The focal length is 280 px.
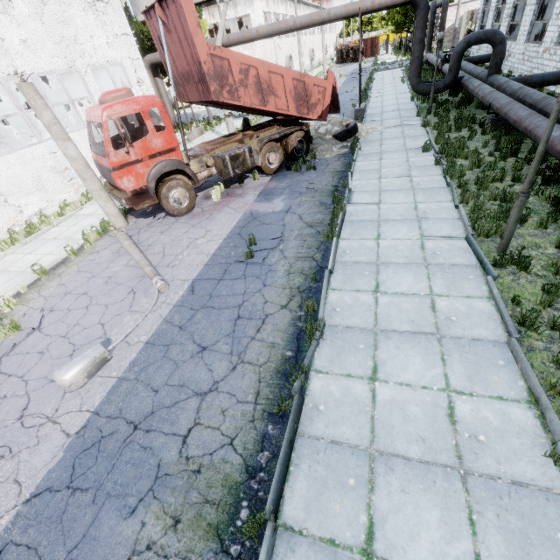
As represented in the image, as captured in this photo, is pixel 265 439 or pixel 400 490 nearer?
pixel 400 490

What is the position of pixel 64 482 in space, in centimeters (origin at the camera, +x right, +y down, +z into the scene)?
(-302, 283, 392)

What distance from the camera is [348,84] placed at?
3094 cm

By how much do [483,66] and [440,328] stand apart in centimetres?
3191

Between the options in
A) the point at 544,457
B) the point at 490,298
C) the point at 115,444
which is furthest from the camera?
the point at 490,298

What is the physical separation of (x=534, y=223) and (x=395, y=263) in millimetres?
3522

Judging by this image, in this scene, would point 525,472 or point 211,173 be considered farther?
point 211,173

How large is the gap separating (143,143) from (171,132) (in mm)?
976

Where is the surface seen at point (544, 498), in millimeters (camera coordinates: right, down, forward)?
(2812, 2319, 2975)

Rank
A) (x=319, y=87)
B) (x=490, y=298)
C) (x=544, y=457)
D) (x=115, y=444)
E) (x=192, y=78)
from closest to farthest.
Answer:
(x=544, y=457)
(x=115, y=444)
(x=490, y=298)
(x=192, y=78)
(x=319, y=87)

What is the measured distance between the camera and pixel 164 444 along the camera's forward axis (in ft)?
13.4

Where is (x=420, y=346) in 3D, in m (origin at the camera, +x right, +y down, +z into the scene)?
(2.31, 1.09, 4.61)

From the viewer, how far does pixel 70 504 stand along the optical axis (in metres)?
3.69

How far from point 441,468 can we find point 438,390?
102cm

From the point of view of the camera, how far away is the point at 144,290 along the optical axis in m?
7.18

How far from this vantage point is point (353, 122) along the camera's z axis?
13766mm

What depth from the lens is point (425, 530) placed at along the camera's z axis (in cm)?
294

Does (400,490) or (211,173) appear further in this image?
(211,173)

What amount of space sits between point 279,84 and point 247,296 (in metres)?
8.78

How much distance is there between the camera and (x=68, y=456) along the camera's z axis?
4.19 meters

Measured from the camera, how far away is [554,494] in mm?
2982

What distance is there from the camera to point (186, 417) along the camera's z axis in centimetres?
434

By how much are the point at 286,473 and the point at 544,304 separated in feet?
16.3
